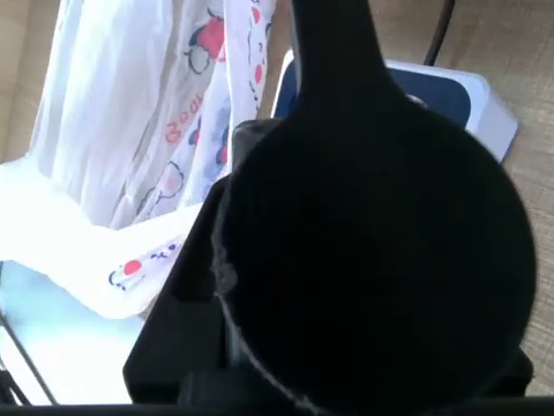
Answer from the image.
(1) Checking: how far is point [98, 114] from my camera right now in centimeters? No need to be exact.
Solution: Approximately 32 cm
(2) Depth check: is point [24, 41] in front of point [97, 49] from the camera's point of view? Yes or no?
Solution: No
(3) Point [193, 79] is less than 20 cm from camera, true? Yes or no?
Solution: No
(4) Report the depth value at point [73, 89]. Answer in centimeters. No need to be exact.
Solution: Approximately 30 cm
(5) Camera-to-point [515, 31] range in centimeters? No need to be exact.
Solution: Approximately 18 cm
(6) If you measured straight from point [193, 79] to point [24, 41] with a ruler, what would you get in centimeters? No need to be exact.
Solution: Approximately 41 cm
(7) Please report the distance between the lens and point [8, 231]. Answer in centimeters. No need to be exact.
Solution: Approximately 24 cm
